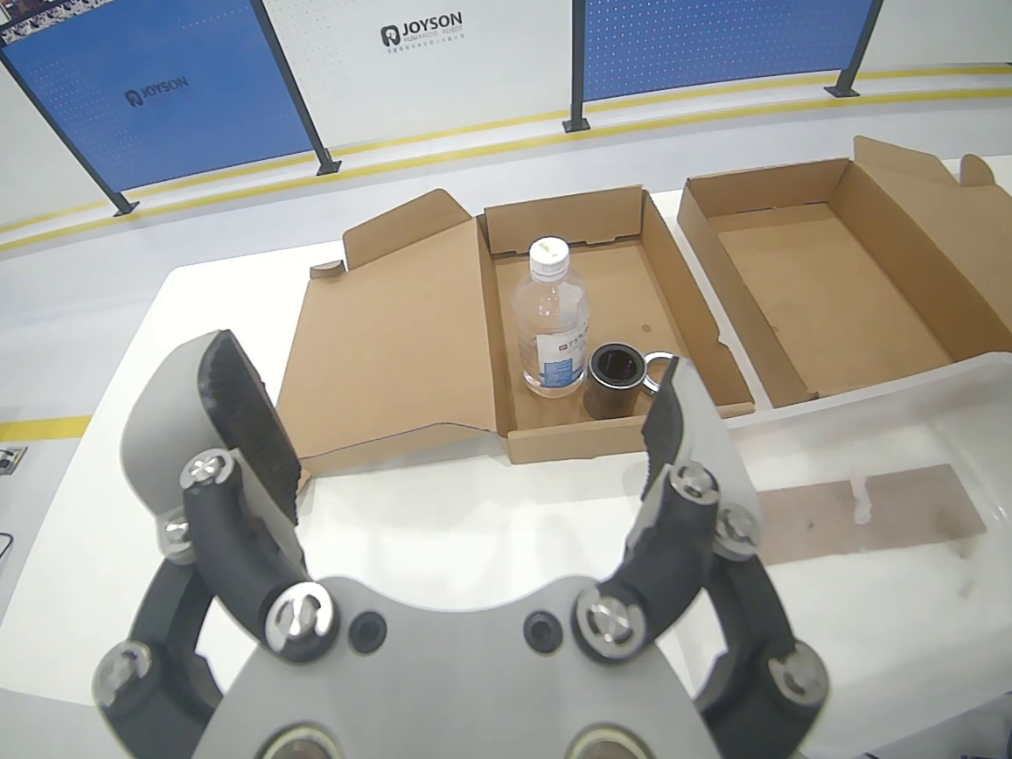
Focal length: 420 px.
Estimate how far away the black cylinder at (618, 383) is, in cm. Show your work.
Physical size ≈ 4.6 cm
Edge pixels: (585, 377), (639, 387)
Size in the image = √((639 − 585)² + (387 − 377)²) = 55 px
Distance = focal length × physical size / size in the image = 420 × 4.6 / 55 = 35.1 cm
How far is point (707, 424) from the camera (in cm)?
9.7
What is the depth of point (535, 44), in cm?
207.0
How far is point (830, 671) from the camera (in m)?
0.272
